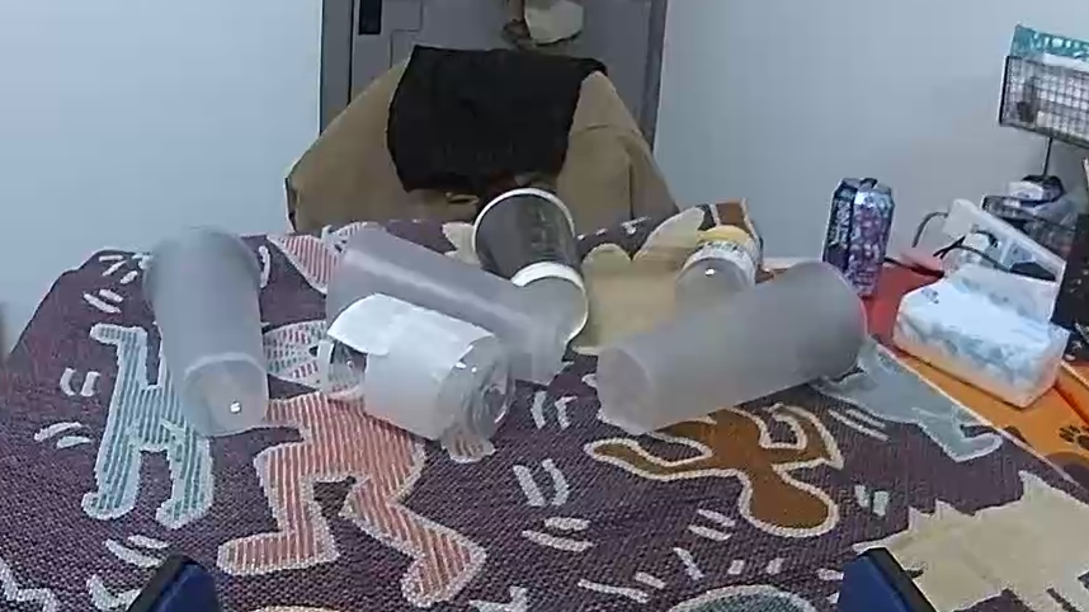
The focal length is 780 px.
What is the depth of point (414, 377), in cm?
42.7
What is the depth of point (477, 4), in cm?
180.8
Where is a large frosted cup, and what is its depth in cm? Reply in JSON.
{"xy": [730, 348], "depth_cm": 48.6}
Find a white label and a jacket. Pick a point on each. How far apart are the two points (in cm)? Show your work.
White label: pixel (419, 367), depth ≈ 42.6 cm
Jacket: pixel (489, 139), depth ≈ 116.4 cm
Gap in the image plane ≈ 32.2 cm
Depth gap = 116.4 - 42.6 = 73.8 cm
Total distance = √(gap in the image plane² + depth gap²) = √(32.2² + 73.8²) = 80.5 cm
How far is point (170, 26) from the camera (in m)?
1.583
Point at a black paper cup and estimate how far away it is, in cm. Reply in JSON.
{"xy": [533, 246], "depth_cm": 59.1}
